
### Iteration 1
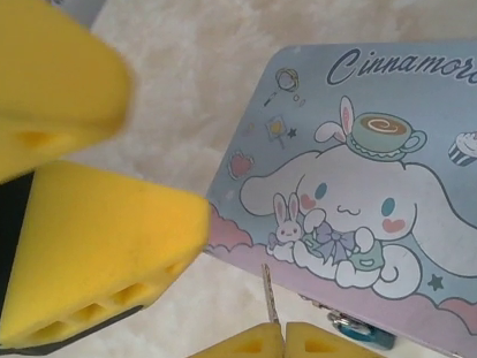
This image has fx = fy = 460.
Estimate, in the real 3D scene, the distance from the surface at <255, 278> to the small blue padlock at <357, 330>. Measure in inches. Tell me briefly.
About 4 inches.
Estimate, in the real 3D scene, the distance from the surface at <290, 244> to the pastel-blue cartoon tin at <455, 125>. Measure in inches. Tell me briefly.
Somewhere around 3 inches.
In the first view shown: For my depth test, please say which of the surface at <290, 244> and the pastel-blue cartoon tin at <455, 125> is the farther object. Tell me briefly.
The surface at <290, 244>, it's more distant.
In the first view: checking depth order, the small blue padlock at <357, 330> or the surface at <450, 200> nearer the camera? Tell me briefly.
It's the surface at <450, 200>.

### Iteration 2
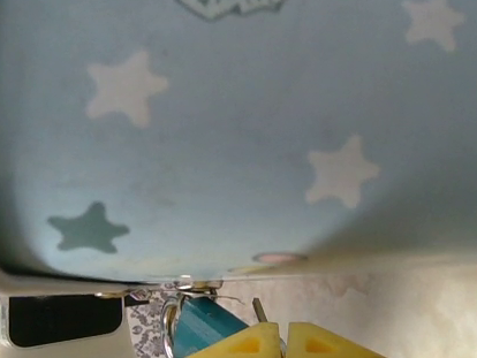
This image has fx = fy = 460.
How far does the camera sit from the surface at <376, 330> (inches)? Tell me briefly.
The depth is 7 inches.
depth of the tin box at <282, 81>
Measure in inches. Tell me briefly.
I'd estimate 2 inches.
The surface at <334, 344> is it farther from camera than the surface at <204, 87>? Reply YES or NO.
YES.
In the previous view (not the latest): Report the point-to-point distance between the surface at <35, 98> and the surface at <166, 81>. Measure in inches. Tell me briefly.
About 17 inches, straight-line.
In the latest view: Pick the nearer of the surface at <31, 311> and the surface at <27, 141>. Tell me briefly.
The surface at <27, 141>, by the look of it.
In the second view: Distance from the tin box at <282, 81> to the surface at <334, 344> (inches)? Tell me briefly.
Straight line: 2 inches.
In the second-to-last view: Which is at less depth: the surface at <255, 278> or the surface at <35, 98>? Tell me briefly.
Looks like the surface at <35, 98>.
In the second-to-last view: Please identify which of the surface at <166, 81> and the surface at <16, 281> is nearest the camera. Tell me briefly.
The surface at <16, 281>, I think.
